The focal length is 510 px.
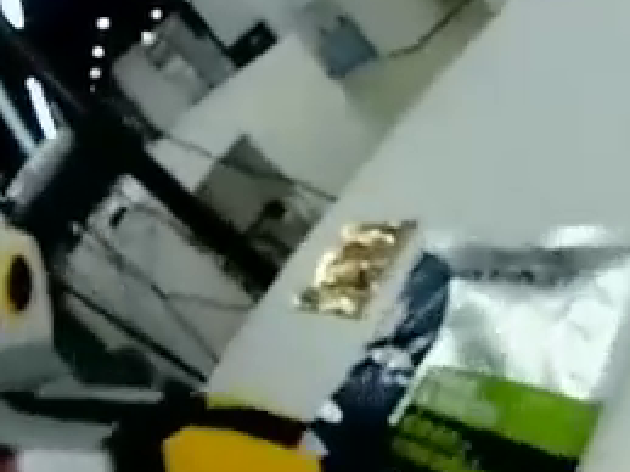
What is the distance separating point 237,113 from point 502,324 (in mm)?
1674

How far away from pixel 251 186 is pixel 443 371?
175.2 centimetres

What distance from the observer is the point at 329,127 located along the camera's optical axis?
74.03 inches

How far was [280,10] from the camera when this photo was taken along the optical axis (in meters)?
3.892

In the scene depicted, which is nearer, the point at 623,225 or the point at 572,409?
the point at 572,409

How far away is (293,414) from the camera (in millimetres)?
223

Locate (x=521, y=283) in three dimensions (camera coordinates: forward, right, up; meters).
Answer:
(0.172, 0.074, -0.017)

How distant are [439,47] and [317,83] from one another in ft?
4.726

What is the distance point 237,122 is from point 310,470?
1670mm

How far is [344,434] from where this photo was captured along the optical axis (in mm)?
188

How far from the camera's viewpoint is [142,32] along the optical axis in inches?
178.97

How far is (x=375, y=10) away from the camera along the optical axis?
3.237m

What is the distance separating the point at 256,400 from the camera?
25.7 cm

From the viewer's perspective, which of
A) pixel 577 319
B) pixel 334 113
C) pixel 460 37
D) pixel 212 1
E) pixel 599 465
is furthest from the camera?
pixel 212 1

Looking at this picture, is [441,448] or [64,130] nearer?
[441,448]

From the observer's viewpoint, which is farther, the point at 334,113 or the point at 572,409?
the point at 334,113

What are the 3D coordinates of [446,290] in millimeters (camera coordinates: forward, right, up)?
(202, 53, -22)

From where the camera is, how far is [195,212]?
0.607 meters

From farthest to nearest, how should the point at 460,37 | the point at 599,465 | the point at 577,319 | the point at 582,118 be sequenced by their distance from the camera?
1. the point at 460,37
2. the point at 582,118
3. the point at 577,319
4. the point at 599,465

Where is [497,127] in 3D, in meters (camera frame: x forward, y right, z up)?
(0.266, 0.099, 0.062)

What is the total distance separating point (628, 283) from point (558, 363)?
3.4 centimetres

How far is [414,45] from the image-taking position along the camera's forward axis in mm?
3316

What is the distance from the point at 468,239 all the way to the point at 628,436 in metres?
0.121
